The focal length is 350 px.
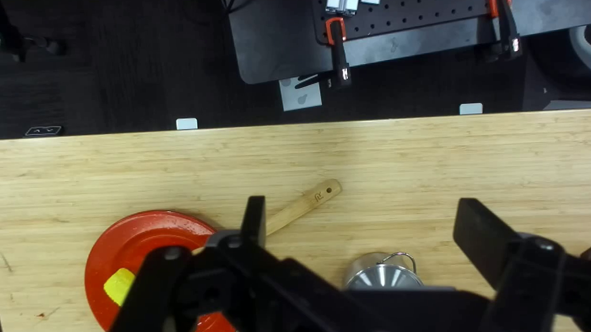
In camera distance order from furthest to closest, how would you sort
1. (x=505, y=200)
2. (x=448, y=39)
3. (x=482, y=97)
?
(x=482, y=97)
(x=448, y=39)
(x=505, y=200)

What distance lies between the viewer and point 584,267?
112 millimetres

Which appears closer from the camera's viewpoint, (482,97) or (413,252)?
(413,252)

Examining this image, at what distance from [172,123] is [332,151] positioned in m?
1.026

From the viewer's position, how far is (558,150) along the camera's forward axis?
500 mm

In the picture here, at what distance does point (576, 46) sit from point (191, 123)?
1.353 meters

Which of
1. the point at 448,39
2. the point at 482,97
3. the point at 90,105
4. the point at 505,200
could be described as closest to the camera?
the point at 505,200

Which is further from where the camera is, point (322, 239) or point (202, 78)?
point (202, 78)

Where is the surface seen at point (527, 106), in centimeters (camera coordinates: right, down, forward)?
(85.9, -22.0, 129.9)

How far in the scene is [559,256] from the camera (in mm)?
110

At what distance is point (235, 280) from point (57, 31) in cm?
161.6

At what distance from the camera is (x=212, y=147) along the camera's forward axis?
52.2 centimetres

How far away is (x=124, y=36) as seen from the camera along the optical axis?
52.75 inches

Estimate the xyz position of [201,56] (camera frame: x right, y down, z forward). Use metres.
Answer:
(-0.357, -0.418, 1.338)

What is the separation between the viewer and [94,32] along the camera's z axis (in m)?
1.340

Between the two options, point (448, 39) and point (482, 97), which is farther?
point (482, 97)

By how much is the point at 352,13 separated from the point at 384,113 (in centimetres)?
83.9

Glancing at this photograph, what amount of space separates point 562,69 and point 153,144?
1432 millimetres

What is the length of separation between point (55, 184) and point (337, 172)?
434mm

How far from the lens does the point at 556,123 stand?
493 mm

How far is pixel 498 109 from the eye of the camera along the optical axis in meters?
1.306

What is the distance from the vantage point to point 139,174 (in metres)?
0.535

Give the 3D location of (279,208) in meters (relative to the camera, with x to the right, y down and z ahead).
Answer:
(-0.024, 0.064, 0.534)
